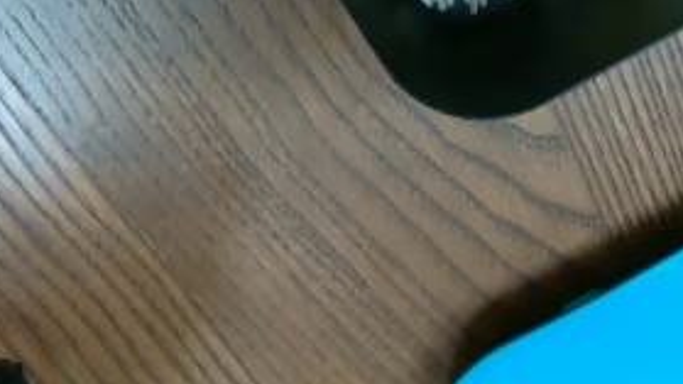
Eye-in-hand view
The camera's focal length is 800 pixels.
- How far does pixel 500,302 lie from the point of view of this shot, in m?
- Approximately 0.246 m.
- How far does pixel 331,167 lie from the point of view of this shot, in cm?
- Approximately 22.1 cm.
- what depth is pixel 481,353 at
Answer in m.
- Approximately 0.256 m.
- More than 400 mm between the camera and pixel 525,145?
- No.
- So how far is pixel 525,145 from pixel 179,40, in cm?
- Approximately 9.6 cm.
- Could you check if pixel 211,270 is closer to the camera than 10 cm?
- No.
